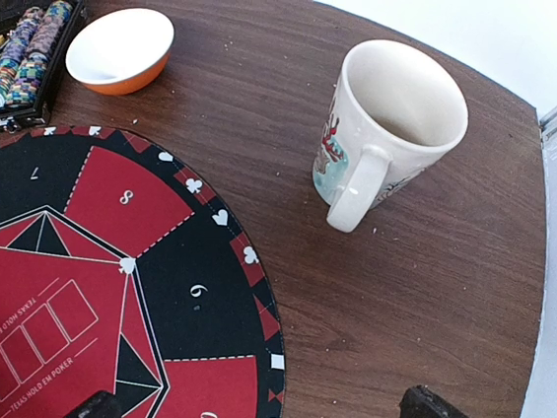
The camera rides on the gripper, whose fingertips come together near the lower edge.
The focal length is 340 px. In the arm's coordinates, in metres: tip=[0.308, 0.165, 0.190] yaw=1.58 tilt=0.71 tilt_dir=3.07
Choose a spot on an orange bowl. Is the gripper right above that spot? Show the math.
Orange bowl: pixel (118, 54)
Where the gripper would land: (246, 363)
Offset right in the picture ≈ -0.145 m
Offset up in the picture ≈ 0.317 m
Picture right, in the arm's axes = (cos(yaw), sin(yaw)) = (cos(1.58), sin(1.58)) = (-0.009, 1.000)
Picture up, in the arm's axes = (-sin(yaw), cos(yaw)) = (-1.000, -0.009)
Move = offset right × picture right + offset up × picture up = -0.145 × (-0.009, 1.000) + 0.317 × (-1.000, -0.009) = (-0.316, -0.148) m
Target = tip + move = (0.308, 0.165) + (-0.316, -0.148) = (-0.008, 0.017) m
Distance to move = √((-0.316)² + (-0.148)²) = 0.349 m
Lined up (within 0.02 m)? 0.349 ≥ 0.02, so no
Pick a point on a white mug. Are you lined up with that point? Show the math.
White mug: pixel (399, 112)
Where the gripper would land: (246, 363)
Offset right in the picture ≈ 0.127 m
Offset up in the picture ≈ 0.194 m
Picture right, in the arm's axes = (cos(yaw), sin(yaw)) = (cos(1.58), sin(1.58)) = (-0.009, 1.000)
Picture up, in the arm's axes = (-sin(yaw), cos(yaw)) = (-1.000, -0.009)
Move = offset right × picture right + offset up × picture up = 0.127 × (-0.009, 1.000) + 0.194 × (-1.000, -0.009) = (-0.195, 0.125) m
Target = tip + move = (0.308, 0.165) + (-0.195, 0.125) = (0.113, 0.290) m
Distance to move = √((-0.195)² + 0.125²) = 0.232 m
Lined up (within 0.02 m)? 0.232 ≥ 0.02, so no
